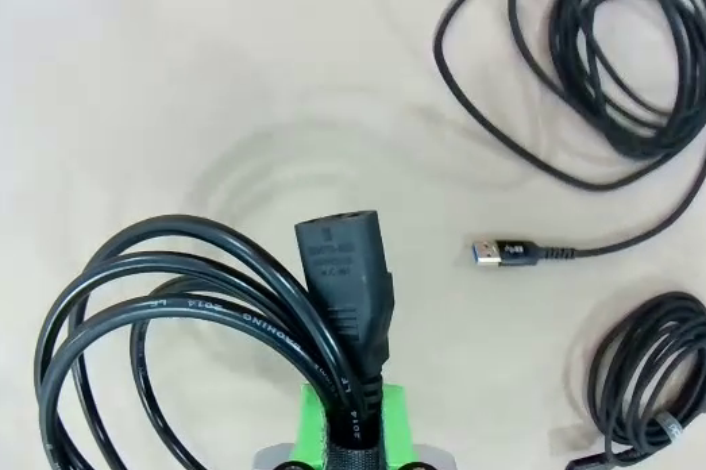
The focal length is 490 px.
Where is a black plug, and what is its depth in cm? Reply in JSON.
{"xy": [340, 277], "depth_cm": 12.6}
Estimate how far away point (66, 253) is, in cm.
23.8
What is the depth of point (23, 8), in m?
0.20
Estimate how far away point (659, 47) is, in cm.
21.4
